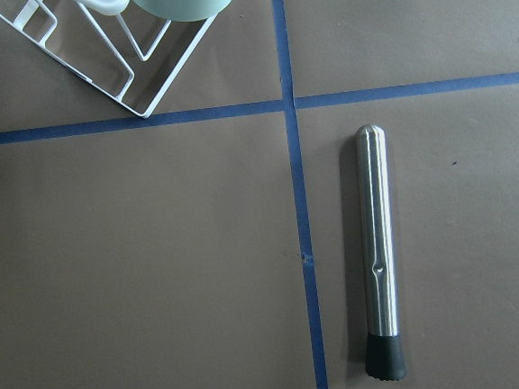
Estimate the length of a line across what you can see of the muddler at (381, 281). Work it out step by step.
Physical span ≈ 21.3 cm
Endpoints: (375, 125), (386, 380)
Span in the image = √((386 − 375)² + (380 − 125)²) = 255 px
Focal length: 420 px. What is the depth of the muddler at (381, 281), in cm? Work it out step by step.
Depth = focal length × physical span ÷ span in the image = 420 × 21.3 ÷ 255 = 35.1 cm
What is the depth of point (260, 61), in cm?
35.5
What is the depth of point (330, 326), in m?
0.36
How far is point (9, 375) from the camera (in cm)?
35.4
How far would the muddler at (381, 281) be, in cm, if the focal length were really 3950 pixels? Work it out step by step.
Depth = focal length × physical span ÷ span in the image = 3950 × 21.3 ÷ 255 = 329.9 cm
